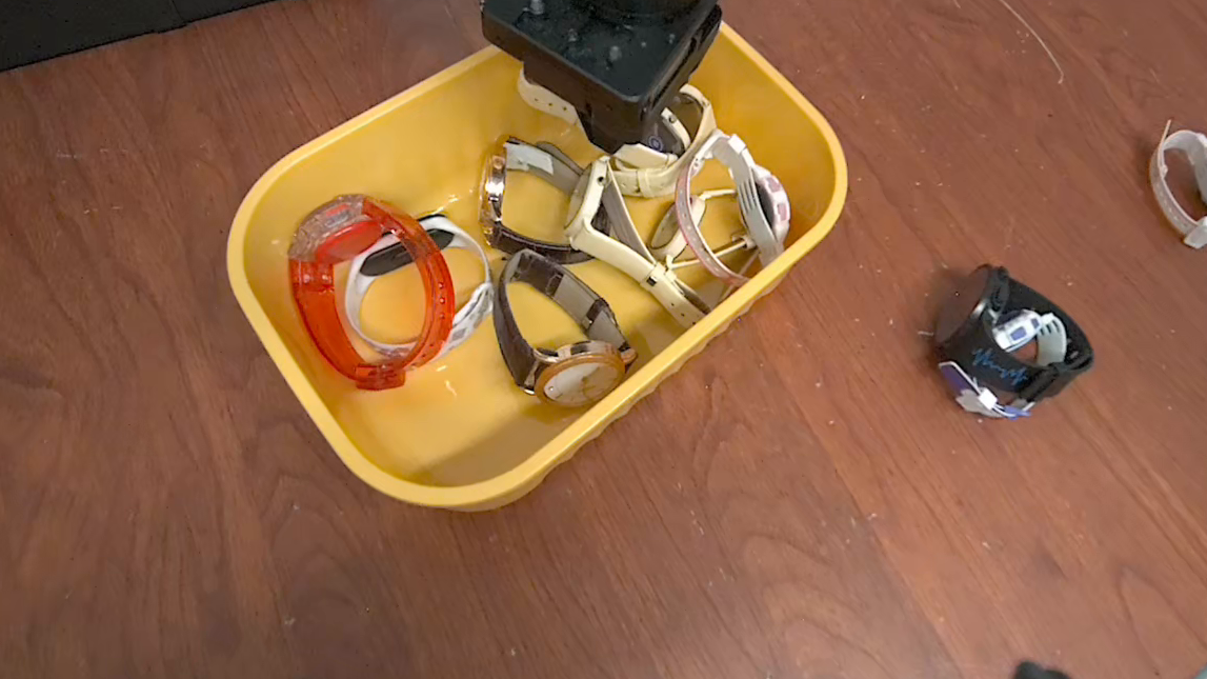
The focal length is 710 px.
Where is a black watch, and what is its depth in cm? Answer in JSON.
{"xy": [1016, 355], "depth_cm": 32.6}
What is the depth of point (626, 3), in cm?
25.2
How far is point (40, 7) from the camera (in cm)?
34.8
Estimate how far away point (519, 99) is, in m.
0.349
